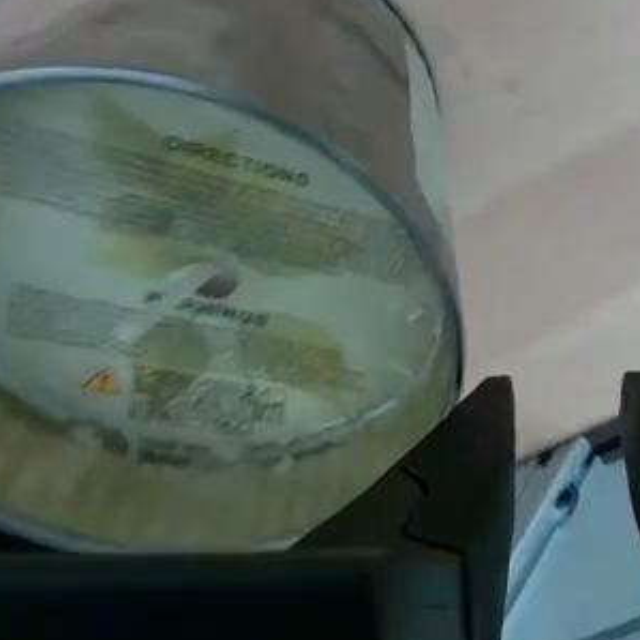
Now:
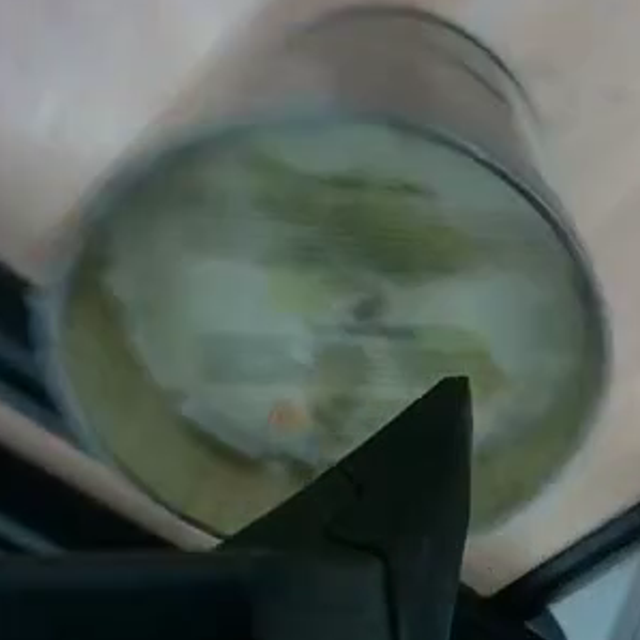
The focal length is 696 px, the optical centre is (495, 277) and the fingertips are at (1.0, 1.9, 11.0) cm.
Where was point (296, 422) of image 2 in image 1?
[115, 391]
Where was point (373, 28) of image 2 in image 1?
out of view
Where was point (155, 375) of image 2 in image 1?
out of view
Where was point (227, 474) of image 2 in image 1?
[24, 434]
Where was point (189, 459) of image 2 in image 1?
out of view
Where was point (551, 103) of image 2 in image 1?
[445, 76]
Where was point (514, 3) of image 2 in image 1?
out of view
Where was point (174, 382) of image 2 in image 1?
out of view
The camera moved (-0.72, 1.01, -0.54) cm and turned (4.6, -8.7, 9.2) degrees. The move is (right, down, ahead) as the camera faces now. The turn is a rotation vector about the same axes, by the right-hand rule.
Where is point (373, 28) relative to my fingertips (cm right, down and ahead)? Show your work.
Same point in image 1: out of view, so can't triangulate
Depth ~ 15.6 cm
Right of the camera = (x - centre x) * depth / focal length = (373 - 495) * 15.6 / 696 = -2.7 cm
Down from the camera = (y - centre y) * depth / focal length = (28 - 277) * 15.6 / 696 = -5.6 cm
From the fingertips = (right, down, depth) - fingertips = (-2.7, -5.6, 15.6) - (1.0, 1.9, 11.0) = (-3.7, -7.5, 4.6) cm
Between the fingers? no
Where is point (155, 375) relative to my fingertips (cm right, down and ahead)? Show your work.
Same point in image 1: out of view, so can't triangulate
Depth ~ 10.1 cm
Right of the camera = (x - centre x) * depth / focal length = (155 - 495) * 10.1 / 696 = -4.9 cm
Down from the camera = (y - centre y) * depth / focal length = (375 - 277) * 10.1 / 696 = 1.4 cm
From the fingertips = (right, down, depth) - fingertips = (-4.9, 1.4, 10.1) - (1.0, 1.9, 11.0) = (-5.9, -0.5, -0.9) cm
Between the fingers? no
